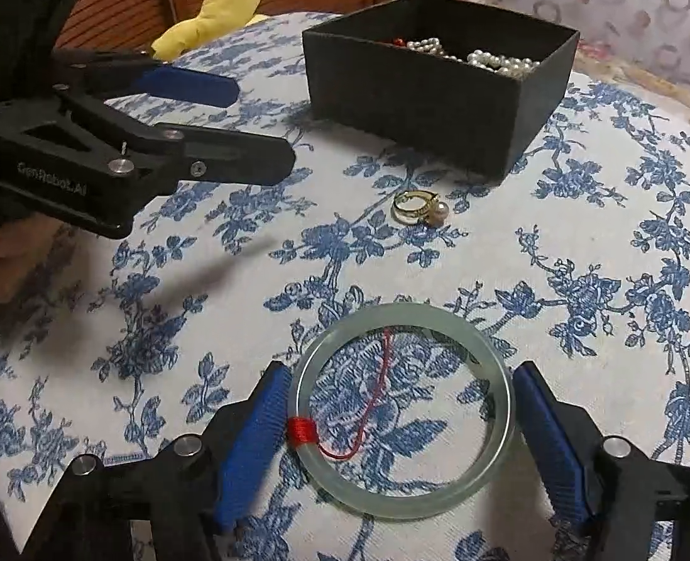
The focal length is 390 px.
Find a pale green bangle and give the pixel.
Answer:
(405, 407)

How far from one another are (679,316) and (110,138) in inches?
8.72

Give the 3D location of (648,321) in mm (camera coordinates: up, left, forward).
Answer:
(-18, -120, 120)

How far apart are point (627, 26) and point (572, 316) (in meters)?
2.016

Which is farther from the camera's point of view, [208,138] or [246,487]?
[208,138]

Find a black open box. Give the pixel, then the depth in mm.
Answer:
[430,99], 166 mm

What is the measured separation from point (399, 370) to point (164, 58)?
638 millimetres

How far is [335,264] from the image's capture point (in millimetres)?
158

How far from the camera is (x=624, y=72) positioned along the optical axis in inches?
32.94

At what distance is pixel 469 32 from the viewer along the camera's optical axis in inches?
9.15

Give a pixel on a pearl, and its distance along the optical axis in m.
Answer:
(420, 207), 0.171 m

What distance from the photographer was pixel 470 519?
9.5 cm

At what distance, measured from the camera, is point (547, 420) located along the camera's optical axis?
3.26 inches

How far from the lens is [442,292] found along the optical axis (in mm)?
144

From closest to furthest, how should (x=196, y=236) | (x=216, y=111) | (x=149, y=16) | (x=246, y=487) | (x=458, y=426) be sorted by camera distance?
1. (x=246, y=487)
2. (x=458, y=426)
3. (x=196, y=236)
4. (x=216, y=111)
5. (x=149, y=16)

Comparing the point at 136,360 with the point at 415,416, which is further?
the point at 136,360

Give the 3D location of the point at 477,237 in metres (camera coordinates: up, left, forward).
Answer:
(0.018, -0.056, 0.158)

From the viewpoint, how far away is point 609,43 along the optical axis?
129.7cm

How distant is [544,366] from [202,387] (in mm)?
123

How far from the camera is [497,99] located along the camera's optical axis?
14.2cm
